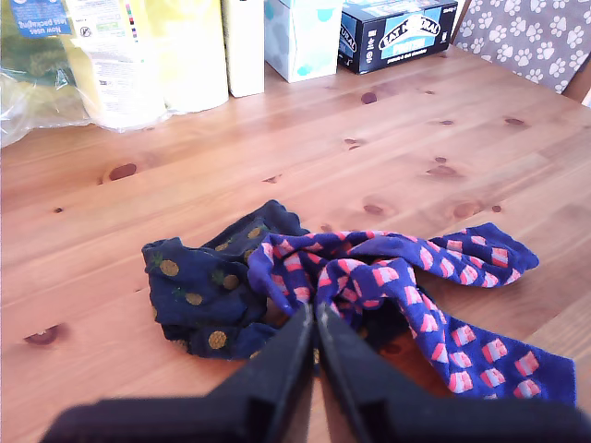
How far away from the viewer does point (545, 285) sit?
0.424m

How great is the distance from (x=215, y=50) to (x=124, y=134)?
0.602 ft

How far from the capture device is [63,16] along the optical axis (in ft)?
1.604

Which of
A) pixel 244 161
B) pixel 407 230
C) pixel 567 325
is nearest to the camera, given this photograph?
pixel 567 325

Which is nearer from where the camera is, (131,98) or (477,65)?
(131,98)

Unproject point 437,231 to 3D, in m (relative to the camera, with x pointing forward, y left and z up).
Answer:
(0.476, -0.154, -0.005)

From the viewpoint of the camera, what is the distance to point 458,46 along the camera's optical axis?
2.932ft

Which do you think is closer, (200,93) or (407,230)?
(407,230)

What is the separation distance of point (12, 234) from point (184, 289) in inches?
9.55

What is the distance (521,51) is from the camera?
79.5 cm

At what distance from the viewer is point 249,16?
0.614 m

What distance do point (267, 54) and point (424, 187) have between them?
41.8cm

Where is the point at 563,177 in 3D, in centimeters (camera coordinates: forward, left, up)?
(55.8, -34.8, 6.5)

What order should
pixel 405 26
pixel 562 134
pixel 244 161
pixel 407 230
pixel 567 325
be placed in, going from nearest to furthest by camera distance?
pixel 567 325, pixel 407 230, pixel 244 161, pixel 562 134, pixel 405 26

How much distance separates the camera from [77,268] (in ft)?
1.390

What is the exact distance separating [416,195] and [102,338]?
1.248 ft

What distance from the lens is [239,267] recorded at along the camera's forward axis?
0.371 meters

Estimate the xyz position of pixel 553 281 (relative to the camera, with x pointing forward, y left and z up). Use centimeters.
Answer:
(42.8, -25.7, -5.5)

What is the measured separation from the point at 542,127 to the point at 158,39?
0.582 meters

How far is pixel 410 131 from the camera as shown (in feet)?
2.075

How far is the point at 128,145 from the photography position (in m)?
0.585

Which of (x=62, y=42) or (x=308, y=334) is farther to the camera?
(x=62, y=42)

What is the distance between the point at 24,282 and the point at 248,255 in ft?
0.727
